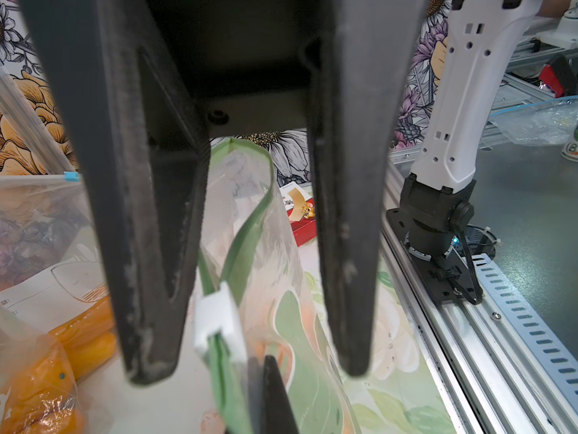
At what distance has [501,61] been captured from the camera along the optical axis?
300mm

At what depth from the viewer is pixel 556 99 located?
76.5 cm

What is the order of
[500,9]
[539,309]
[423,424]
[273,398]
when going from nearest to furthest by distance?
[273,398]
[500,9]
[423,424]
[539,309]

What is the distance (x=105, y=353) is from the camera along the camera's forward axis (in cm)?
40.9

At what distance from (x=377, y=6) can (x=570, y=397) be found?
0.477 metres

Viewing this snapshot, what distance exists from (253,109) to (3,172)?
0.711m

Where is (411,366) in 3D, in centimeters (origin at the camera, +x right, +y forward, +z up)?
(16.0, 38.1, -18.5)

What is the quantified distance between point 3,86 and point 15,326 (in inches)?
21.05

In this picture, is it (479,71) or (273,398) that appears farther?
(479,71)

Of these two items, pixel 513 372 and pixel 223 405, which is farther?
pixel 513 372

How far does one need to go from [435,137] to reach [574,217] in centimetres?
35.4

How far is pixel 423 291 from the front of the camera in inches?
17.99

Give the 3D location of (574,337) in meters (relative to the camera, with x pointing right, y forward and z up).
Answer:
(0.361, 0.388, -0.145)

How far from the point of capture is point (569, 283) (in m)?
0.440

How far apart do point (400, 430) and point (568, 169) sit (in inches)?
23.69

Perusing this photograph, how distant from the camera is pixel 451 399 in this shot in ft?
1.155

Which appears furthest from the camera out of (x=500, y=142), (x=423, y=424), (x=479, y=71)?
(x=500, y=142)

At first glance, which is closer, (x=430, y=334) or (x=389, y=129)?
(x=389, y=129)

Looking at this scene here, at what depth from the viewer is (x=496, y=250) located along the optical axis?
492mm

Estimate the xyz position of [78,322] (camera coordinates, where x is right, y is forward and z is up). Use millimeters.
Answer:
(-295, 358, -138)

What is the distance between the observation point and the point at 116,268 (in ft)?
0.155

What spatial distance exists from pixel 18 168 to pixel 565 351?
0.982 meters

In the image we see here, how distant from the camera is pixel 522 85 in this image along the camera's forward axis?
0.861 metres
